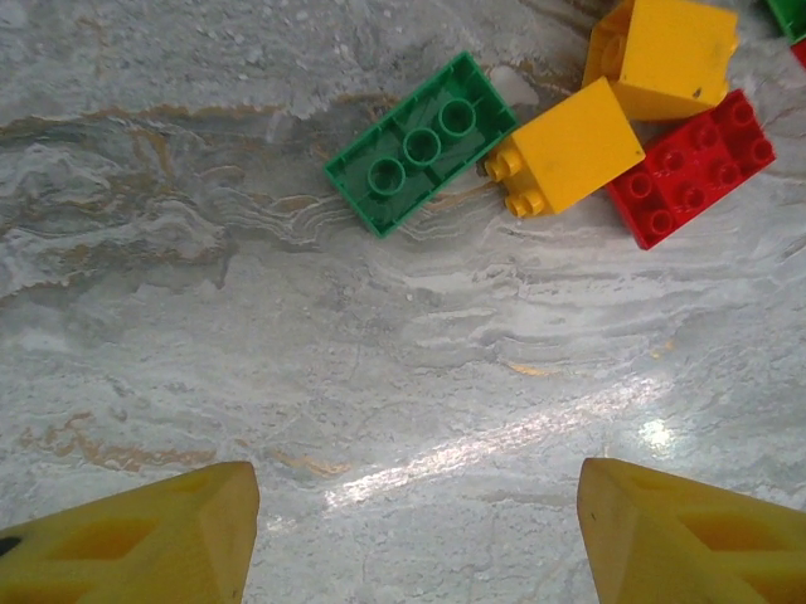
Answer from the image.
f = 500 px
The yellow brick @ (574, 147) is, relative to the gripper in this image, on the right.
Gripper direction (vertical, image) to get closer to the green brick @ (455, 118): up.
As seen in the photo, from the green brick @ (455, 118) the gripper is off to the left.
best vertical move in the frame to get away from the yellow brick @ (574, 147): down
